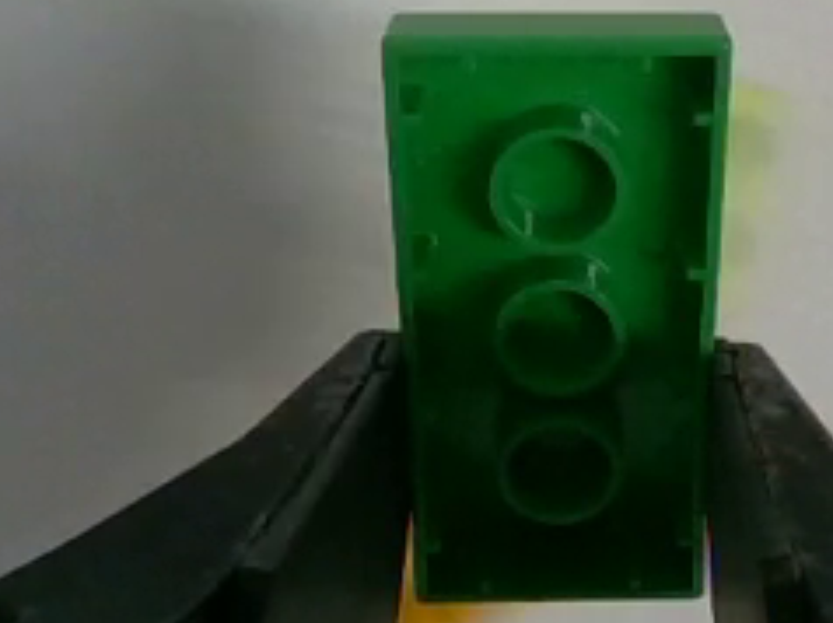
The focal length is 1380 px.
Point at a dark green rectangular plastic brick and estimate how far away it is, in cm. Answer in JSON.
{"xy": [554, 141], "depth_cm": 12.5}
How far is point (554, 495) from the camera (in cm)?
13.9
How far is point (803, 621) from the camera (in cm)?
7.8
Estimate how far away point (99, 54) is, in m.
0.18
